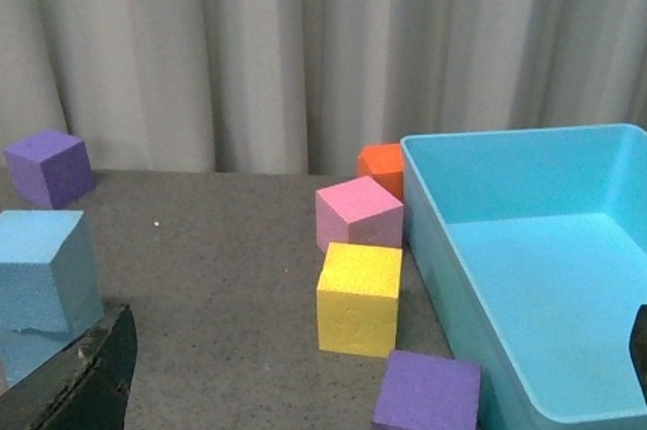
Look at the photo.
Q: Along the viewing direction, how far away is the free block at (423, 421)? Answer in a sentence.
A: The free block at (423, 421) sits about 340 mm away.
Q: pointing at the free block at (423, 421): required horizontal and vertical move
Answer in a sentence.
A: Go 49 mm to the right and 216 mm down.
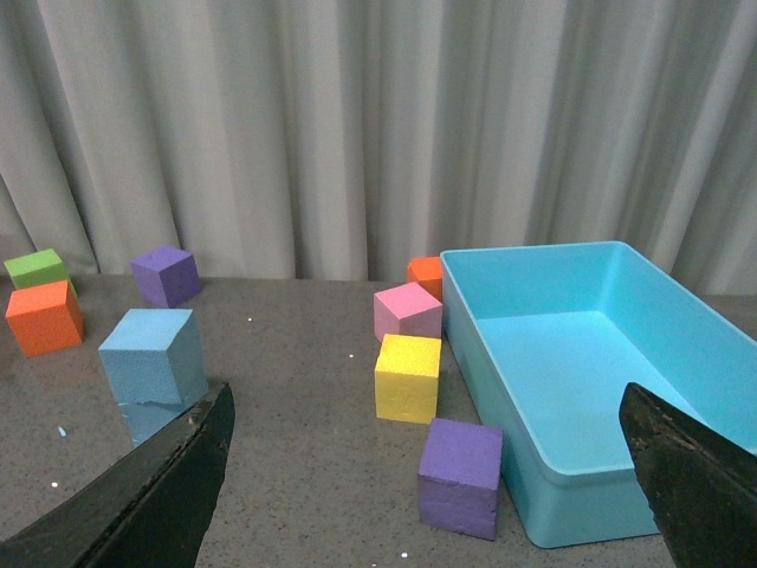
Q: Along the viewing direction, how far away is the free block at (458, 472)? Answer in a sentence.
A: The free block at (458, 472) sits about 341 mm away.
Q: pointing at the free block at (458, 472): required horizontal and vertical move
Answer in a sentence.
A: Go 49 mm to the right and 216 mm down.
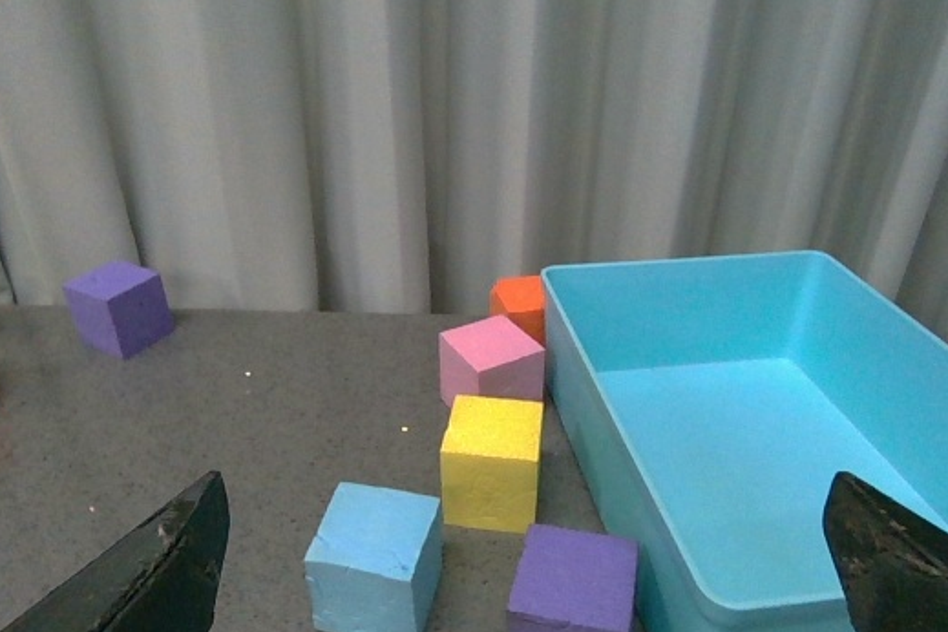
Q: Along the viewing direction, how far away is the free block at (375, 548)? Answer in a sentence.
A: The free block at (375, 548) sits about 383 mm away.
Q: pointing at the free block at (375, 548): required horizontal and vertical move
Answer in a sentence.
A: Go 49 mm to the left and 222 mm down.
